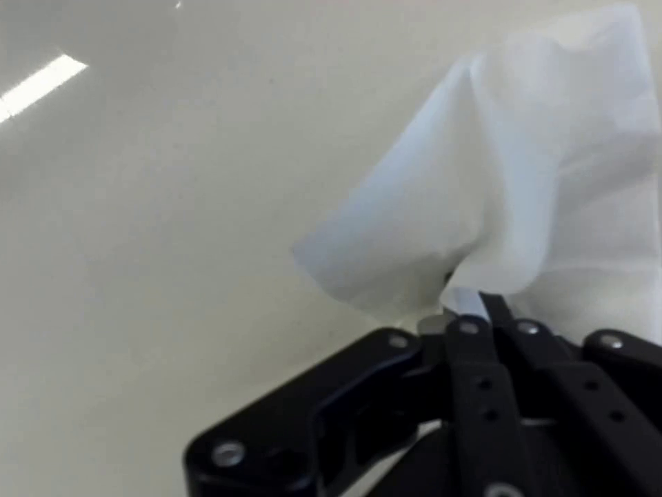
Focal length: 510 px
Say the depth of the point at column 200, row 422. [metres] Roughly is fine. 0.22 m
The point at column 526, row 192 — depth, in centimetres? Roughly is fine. 16 cm
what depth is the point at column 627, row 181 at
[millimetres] 155 mm
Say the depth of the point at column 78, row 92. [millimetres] 207 mm
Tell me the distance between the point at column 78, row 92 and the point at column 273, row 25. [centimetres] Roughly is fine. 8 cm
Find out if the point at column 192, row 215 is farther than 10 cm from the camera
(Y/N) Y
